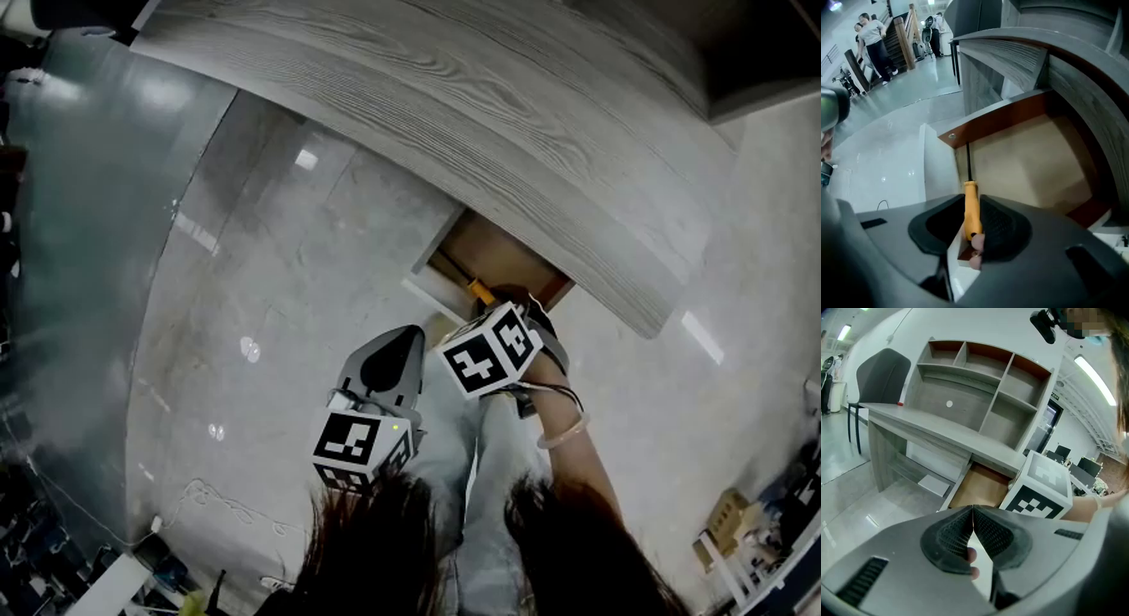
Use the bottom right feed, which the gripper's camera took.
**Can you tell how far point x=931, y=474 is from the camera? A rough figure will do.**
approximately 0.64 m

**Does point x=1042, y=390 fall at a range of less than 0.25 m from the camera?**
no

